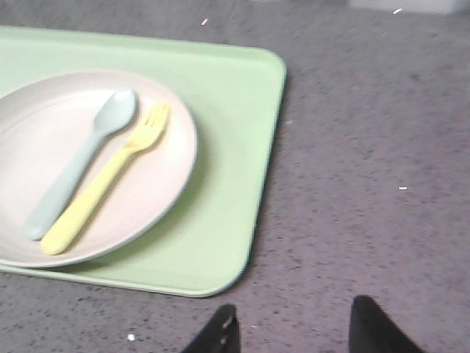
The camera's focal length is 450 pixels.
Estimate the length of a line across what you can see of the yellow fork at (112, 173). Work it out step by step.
Actual size ≈ 15.8 cm
Edge pixels: (45, 253), (169, 106)
Apparent size = √((169 - 45)² + (253 - 106)²) = 192 px
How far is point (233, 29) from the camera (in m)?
0.491
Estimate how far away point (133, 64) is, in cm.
45.6
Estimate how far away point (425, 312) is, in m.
0.317
